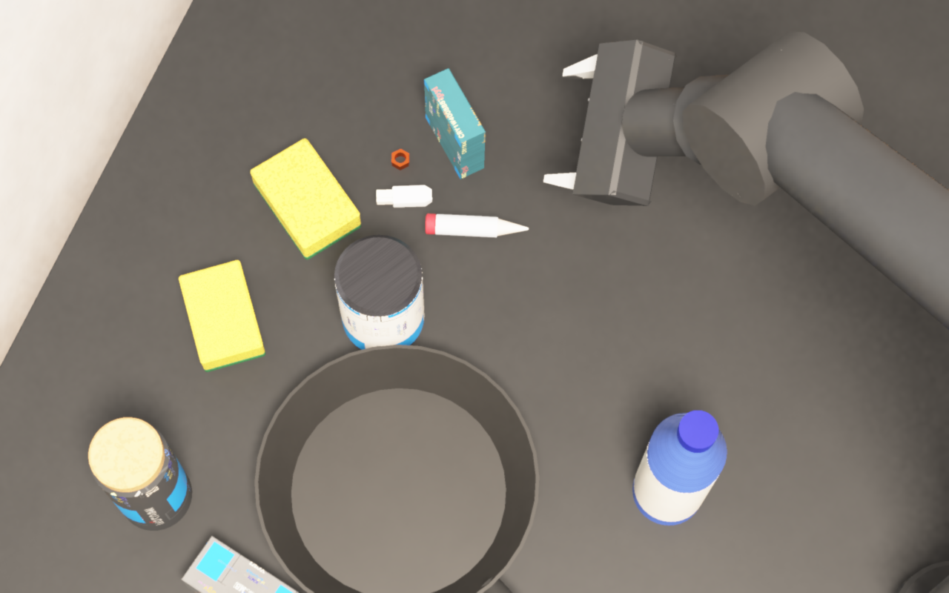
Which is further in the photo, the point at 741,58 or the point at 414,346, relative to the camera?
the point at 741,58

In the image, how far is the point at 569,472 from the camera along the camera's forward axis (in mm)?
1435

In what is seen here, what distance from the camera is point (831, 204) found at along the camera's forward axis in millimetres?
1093

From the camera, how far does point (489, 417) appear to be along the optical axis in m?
1.433

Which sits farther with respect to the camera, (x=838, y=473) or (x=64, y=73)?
(x=64, y=73)

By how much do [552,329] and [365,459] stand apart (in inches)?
8.11

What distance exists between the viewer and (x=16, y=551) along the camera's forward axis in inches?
55.32

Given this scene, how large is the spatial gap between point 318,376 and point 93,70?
0.555 meters

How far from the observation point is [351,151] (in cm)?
154.0

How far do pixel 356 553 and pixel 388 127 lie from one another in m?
0.406

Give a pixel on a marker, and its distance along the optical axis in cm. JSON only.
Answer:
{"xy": [469, 225], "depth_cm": 149.6}

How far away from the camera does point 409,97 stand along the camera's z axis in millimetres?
1561

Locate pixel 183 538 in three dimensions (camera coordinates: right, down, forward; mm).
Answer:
(-250, 208, 1410)

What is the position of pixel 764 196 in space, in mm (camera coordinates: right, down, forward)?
(209, -72, 1181)

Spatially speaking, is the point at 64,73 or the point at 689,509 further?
the point at 64,73

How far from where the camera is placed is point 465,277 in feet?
4.912

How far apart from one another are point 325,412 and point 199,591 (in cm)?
19.1

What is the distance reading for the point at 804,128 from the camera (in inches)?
44.54

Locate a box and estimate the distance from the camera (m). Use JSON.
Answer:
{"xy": [454, 123], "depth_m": 1.465}
